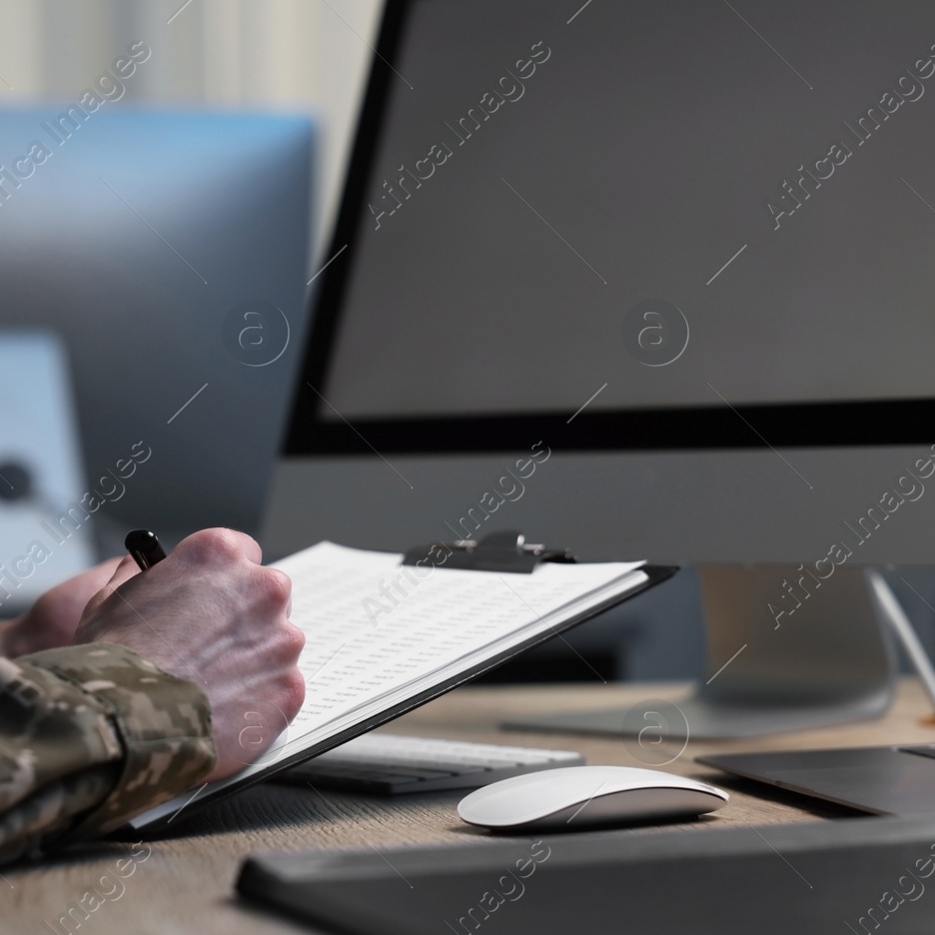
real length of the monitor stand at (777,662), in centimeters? I'd say 25.5 centimeters.
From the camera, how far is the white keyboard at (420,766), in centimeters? It's roughly 106.4 centimeters from the lens.
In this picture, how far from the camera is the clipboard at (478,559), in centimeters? The camera is 111.9 centimeters from the clipboard at (478,559).
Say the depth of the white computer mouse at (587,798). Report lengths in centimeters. Roughly 89.8 centimeters from the viewpoint.
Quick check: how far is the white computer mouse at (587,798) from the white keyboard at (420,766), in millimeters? Just about 182 millimeters.
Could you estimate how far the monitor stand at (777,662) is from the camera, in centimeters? About 134.9 centimeters from the camera.
